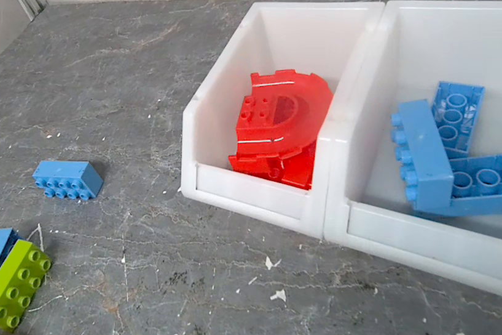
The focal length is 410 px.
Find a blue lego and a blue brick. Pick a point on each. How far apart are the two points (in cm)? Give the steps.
Blue lego: pixel (69, 180), depth: about 40.3 cm
Blue brick: pixel (425, 169), depth: about 25.0 cm
Offset across the image: about 26.6 cm
Depth offset = 40.3 - 25.0 = 15.3 cm
Straight-line distance = sqrt(offset across the image^2 + depth offset^2) = sqrt(26.6^2 + 15.3^2) = 30.7 cm
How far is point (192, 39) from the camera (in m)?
0.545
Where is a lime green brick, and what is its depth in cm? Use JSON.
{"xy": [3, 305], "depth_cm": 33.9}
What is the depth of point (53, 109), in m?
0.548
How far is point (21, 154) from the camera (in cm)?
50.7
